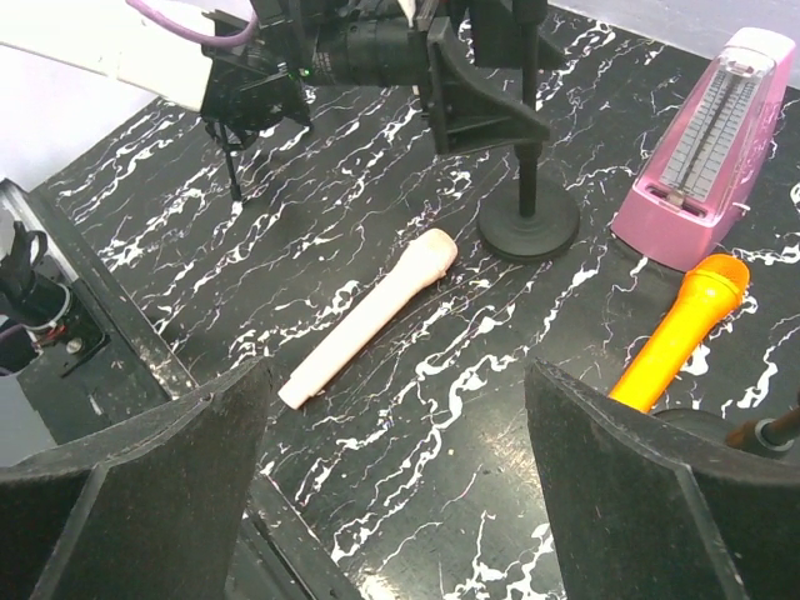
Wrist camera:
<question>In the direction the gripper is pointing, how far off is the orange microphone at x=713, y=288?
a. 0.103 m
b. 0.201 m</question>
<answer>b</answer>
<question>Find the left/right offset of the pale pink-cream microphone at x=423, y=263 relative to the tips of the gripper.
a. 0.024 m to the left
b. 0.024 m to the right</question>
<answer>b</answer>
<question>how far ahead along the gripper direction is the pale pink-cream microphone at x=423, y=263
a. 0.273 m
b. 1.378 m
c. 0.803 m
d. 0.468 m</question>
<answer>a</answer>
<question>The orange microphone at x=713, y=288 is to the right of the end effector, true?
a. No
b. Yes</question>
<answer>b</answer>
